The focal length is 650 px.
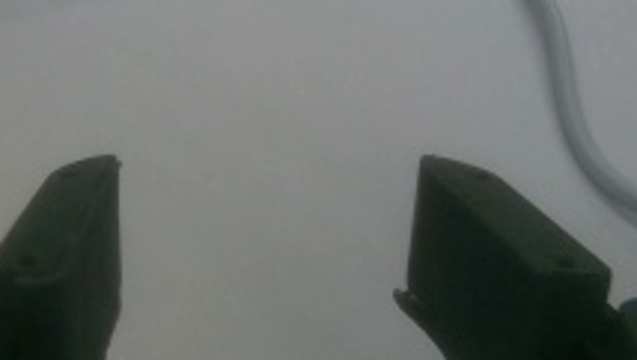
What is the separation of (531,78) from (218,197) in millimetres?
136

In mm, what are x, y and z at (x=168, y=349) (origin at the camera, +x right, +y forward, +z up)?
(-46, 192, -51)

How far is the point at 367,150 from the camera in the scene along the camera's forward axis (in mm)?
245

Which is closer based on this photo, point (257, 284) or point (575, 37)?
point (257, 284)

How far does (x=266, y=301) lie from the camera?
20.5 cm

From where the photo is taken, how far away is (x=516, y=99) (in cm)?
26.5

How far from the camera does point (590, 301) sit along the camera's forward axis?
7.7 centimetres

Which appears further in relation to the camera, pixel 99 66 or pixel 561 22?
pixel 561 22

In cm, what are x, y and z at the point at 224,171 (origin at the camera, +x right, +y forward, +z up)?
(-3.4, 23.4, 0.3)

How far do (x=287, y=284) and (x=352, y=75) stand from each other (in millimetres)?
98

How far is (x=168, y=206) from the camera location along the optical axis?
0.222m

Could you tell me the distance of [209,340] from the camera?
0.196 meters

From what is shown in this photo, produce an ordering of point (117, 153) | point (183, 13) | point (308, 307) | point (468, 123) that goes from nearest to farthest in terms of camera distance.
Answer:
1. point (308, 307)
2. point (117, 153)
3. point (468, 123)
4. point (183, 13)

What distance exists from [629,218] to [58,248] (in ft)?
0.689

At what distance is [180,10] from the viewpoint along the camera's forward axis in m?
0.285

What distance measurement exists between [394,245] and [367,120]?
0.055 metres

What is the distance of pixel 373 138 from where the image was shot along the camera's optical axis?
0.814 feet

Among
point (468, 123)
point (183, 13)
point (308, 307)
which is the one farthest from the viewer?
point (183, 13)

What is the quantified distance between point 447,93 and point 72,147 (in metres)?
0.147

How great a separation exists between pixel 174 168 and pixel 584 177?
0.476 feet

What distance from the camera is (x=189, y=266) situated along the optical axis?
21.0 cm

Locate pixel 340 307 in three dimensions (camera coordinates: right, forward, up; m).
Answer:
(0.006, 0.206, -0.040)

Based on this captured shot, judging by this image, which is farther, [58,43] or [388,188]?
[58,43]
